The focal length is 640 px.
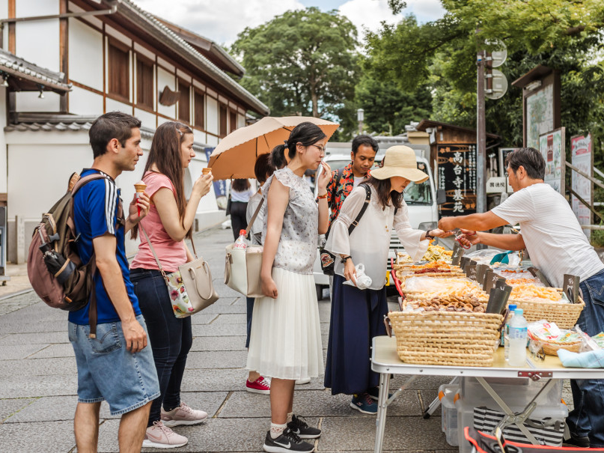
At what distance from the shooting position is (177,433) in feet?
12.9

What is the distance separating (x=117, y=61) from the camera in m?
16.4

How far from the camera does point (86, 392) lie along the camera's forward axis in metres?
2.89

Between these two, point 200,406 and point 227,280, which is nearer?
point 227,280

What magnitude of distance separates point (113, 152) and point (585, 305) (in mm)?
2777

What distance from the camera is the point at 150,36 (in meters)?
17.0

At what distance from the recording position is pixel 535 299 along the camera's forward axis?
3.36 meters

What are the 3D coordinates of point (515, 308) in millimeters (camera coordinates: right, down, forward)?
(1012, 387, 2973)

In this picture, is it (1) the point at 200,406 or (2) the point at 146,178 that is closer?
(2) the point at 146,178

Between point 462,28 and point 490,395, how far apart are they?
10679 mm

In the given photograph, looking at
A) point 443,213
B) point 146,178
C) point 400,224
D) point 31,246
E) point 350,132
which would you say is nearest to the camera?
point 31,246

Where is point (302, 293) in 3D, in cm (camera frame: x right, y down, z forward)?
(1, 38, 366)

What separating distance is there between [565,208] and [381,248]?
1.17m

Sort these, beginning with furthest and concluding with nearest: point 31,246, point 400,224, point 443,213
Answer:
point 443,213
point 400,224
point 31,246

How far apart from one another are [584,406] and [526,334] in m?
1.00

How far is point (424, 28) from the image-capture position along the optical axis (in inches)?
516

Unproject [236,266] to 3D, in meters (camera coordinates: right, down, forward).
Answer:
(-0.37, 0.22, 3.63)

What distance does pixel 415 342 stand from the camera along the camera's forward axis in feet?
9.31

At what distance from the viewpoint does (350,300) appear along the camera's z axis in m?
4.21

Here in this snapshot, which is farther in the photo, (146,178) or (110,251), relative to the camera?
(146,178)

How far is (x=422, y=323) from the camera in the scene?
9.24 feet

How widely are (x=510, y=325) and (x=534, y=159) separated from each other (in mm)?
1408

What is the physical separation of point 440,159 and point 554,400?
1534 cm
